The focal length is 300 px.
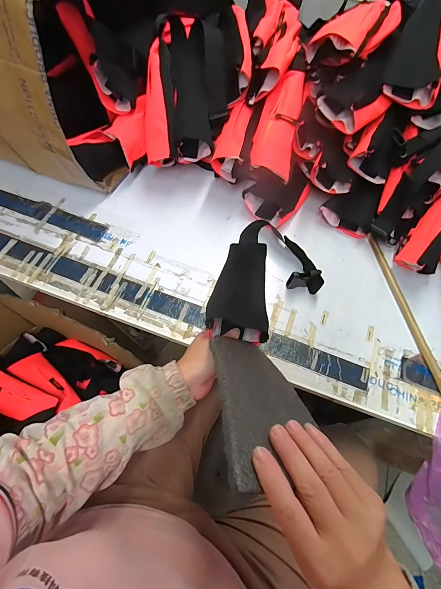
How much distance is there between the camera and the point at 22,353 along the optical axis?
0.983 meters

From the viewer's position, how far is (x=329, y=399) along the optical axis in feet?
1.577

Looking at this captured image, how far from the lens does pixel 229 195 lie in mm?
669

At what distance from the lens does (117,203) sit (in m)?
0.645

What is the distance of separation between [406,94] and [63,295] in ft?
2.342

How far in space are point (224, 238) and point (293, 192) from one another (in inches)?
8.51

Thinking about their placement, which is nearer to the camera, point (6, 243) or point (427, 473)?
point (427, 473)

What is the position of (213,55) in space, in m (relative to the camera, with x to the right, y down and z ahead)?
(-0.013, -0.468, 0.589)

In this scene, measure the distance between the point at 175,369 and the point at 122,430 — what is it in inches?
3.59

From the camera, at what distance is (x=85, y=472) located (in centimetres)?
32.2

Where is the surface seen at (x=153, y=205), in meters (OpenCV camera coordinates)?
(-0.145, -0.192, 0.650)

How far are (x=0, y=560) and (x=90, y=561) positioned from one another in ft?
0.216

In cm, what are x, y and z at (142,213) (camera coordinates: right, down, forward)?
(-16.5, -17.2, 63.7)

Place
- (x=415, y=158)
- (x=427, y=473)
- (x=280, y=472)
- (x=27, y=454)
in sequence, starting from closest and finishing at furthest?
(x=280, y=472) → (x=27, y=454) → (x=427, y=473) → (x=415, y=158)

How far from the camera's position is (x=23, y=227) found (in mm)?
601

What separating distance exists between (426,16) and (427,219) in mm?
372

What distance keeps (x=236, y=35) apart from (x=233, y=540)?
2.923ft

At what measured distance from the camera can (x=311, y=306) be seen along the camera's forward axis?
1.805 feet

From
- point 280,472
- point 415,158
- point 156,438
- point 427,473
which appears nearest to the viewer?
point 280,472

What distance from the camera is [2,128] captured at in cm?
54.5

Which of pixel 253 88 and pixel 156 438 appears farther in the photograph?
pixel 253 88

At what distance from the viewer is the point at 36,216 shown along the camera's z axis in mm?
615

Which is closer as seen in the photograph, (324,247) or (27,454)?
(27,454)
